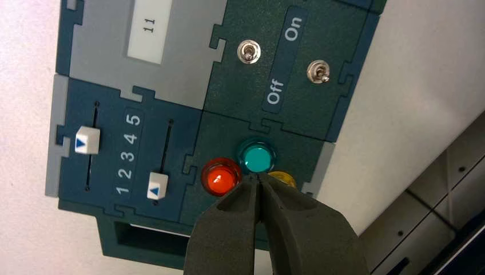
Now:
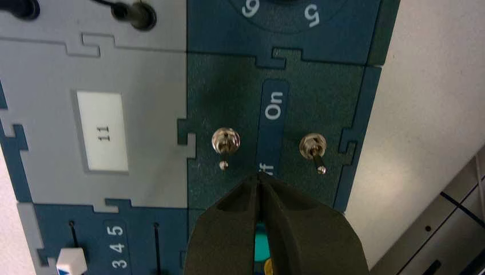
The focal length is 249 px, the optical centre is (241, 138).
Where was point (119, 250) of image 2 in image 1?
[131, 141]
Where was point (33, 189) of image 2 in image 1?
[73, 64]
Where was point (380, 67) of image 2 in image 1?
[378, 15]
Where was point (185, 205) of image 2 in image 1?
[200, 106]
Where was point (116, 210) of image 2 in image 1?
[140, 99]
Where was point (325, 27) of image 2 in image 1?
out of view
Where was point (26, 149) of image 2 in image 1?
[80, 24]
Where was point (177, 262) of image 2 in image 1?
[179, 165]
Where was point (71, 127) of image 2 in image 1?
[125, 12]
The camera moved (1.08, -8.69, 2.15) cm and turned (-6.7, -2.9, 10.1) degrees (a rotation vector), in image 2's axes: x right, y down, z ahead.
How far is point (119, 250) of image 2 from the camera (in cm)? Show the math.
Same point in image 1: (131, 141)
Lens distortion: small
With the camera's turn undone = (131, 141) rotated by (6.7, 2.9, -10.1) degrees = (145, 130)
Shift in y = 130 - 250 = -120 px
Pixels from centre = 130 - 138 = -8 px
Depth = (focal length · move down - pixels from centre · move ahead) / shift = (249 · (-8.69) - (-8) · 2.15) / (-120) = (-2163.81 - (-17.2)) / (-120) = -2146.61 / (-120) = 17.9 cm
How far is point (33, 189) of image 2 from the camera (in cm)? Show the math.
Same point in image 1: (73, 64)
Lens distortion: small
With the camera's turn undone = (73, 64) rotated by (6.7, 2.9, -10.1) degrees = (73, 65)
Shift in y = 65 - 189 = -124 px
Pixels from centre = 65 - 138 = -73 px
Depth = (focal length · move down - pixels from centre · move ahead) / shift = (249 · (-8.69) - (-73) · 2.15) / (-124) = (-2163.81 - (-156.95)) / (-124) = -2006.86 / (-124) = 16.2 cm
